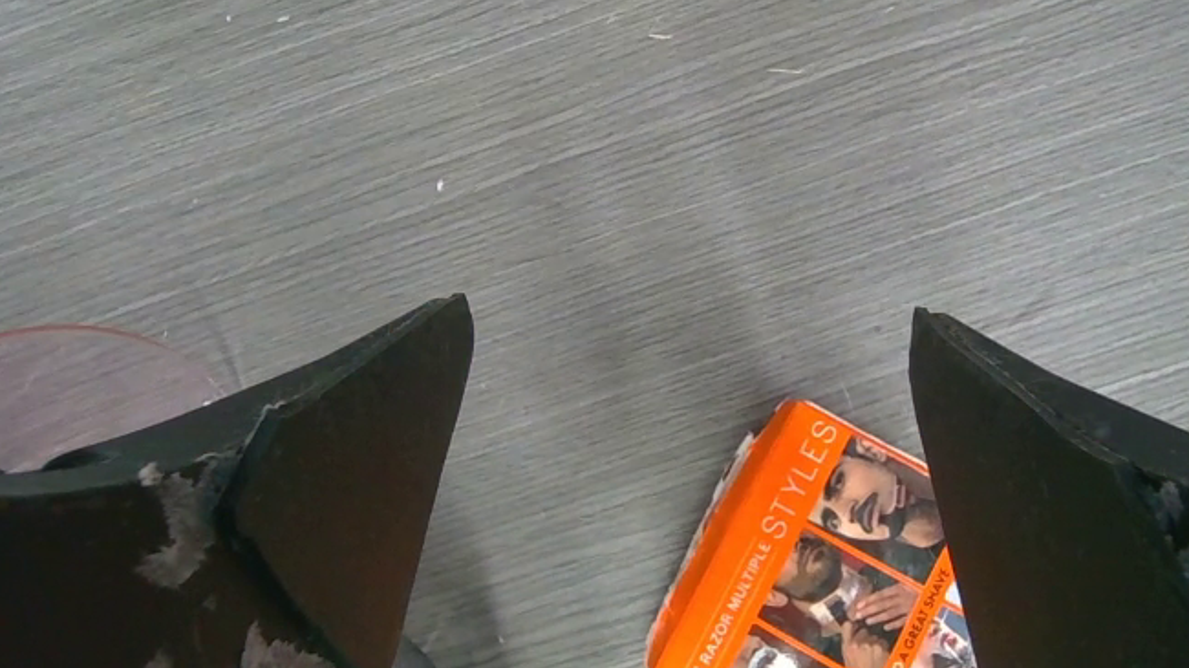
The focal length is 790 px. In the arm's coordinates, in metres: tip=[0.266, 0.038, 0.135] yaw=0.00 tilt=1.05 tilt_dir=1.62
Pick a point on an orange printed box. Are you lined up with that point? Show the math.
Orange printed box: pixel (813, 592)
Going straight down, the gripper lands at: (728, 344)
Gap right in the picture ≈ 0.027 m
Gap up in the picture ≈ -0.074 m
Picture right, in the arm's axes = (cos(yaw), sin(yaw)) = (cos(0.00), sin(0.00)) = (1.000, 0.000)
Picture up, in the arm's axes = (-sin(yaw), cos(yaw)) = (0.000, 1.000)
Move = gap right × picture right + gap up × picture up = 0.027 × (1.000, 0.000) + (-0.074) × (0.000, 1.000) = (0.027, -0.074) m
Goal = tip + move = (0.266, 0.038) + (0.027, -0.074) = (0.293, -0.036) m
Distance to move = √(0.027² + (-0.074)²) = 0.079 m
Lined up (within 0.02 m)? 0.079 ≥ 0.02, so no
